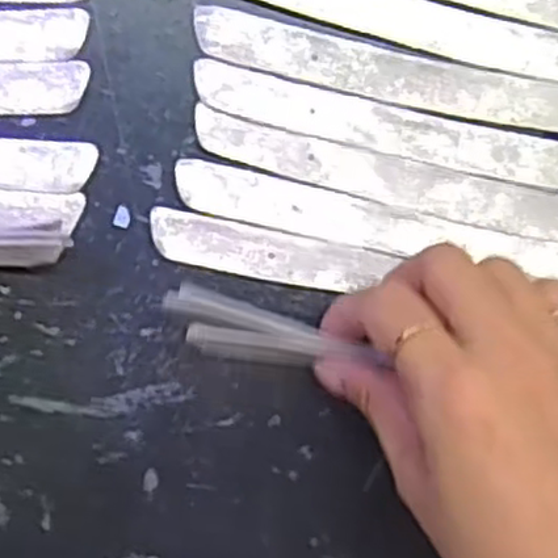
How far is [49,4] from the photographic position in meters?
0.312

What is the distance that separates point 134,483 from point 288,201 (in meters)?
0.118

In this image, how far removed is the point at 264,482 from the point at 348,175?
0.119 m

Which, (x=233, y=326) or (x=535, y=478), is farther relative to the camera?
(x=233, y=326)

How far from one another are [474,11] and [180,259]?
14.4 centimetres

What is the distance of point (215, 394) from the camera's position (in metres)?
0.338

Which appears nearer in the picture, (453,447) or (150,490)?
(453,447)

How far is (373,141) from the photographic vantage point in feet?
1.102

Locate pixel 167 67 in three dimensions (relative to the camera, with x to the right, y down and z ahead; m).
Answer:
(-0.041, -0.077, 0.322)

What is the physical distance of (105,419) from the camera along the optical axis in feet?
1.088

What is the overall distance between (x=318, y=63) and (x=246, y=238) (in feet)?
0.229

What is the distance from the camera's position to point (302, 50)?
325 mm

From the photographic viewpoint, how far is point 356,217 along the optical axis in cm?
33.8

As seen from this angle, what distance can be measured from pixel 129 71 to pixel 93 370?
0.110 metres

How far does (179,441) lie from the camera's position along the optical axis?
33.8 centimetres

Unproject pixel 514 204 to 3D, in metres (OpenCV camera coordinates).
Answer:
(0.090, -0.029, 0.346)

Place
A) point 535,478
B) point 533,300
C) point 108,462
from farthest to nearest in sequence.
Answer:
point 108,462, point 533,300, point 535,478

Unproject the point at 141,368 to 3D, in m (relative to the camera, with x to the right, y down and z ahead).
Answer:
(-0.051, 0.033, 0.333)

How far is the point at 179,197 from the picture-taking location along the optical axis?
1.072 ft

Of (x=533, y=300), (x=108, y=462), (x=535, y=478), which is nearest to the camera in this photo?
(x=535, y=478)

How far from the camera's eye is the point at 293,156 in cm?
33.1

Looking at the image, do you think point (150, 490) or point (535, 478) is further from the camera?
point (150, 490)

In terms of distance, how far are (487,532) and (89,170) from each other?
17.7 centimetres
